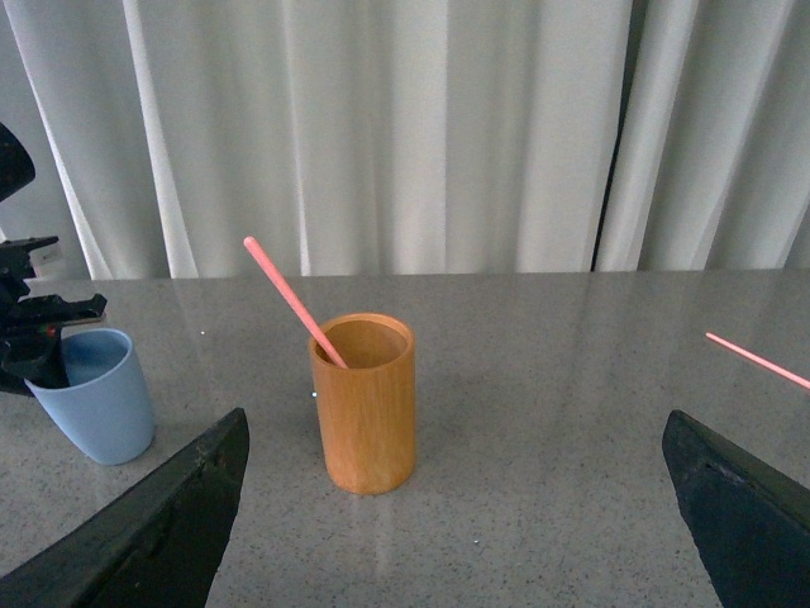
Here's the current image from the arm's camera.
To crop this photo so the blue cup at column 105, row 414 stays in but the thin pink-red stick at column 251, row 243 is cut off, which side should I trim from, left or right?
=> right
To put the blue cup at column 105, row 414 dead centre, is aiming the camera a bit more to the left the correct fix?
=> yes
